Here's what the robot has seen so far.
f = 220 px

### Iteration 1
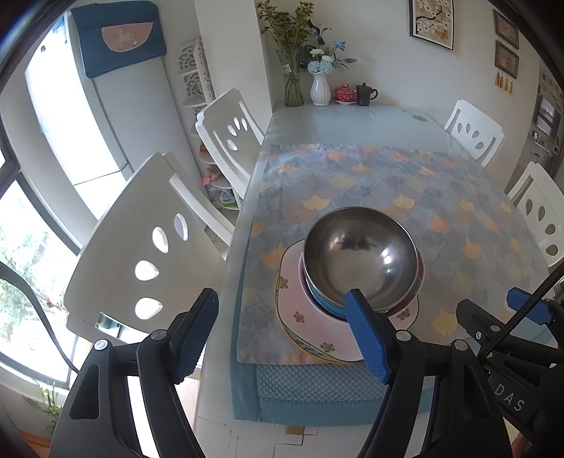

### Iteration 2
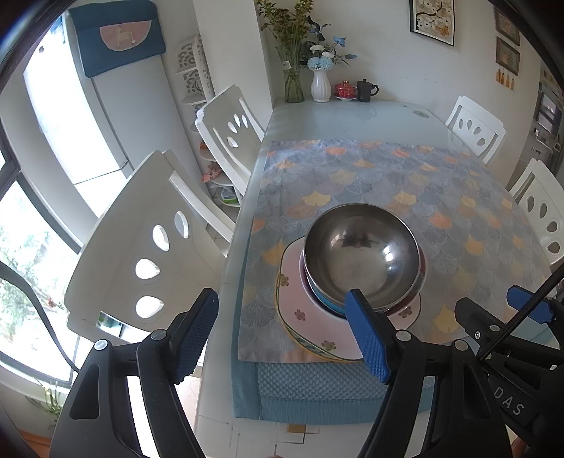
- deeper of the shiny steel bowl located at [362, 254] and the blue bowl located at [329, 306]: the shiny steel bowl
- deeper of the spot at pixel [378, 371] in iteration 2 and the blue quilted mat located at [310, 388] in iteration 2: the blue quilted mat located at [310, 388] in iteration 2
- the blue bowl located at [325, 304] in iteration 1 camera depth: 18.6cm
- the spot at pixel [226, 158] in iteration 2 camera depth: 55.2cm
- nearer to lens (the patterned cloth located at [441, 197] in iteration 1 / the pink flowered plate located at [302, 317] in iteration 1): the pink flowered plate
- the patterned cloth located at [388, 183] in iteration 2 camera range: 43.8cm
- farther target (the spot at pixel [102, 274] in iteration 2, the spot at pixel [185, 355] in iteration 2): the spot at pixel [102, 274] in iteration 2
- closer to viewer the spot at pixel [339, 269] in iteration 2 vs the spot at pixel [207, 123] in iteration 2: the spot at pixel [339, 269] in iteration 2
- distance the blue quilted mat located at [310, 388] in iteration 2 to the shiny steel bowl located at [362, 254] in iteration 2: 17.9cm
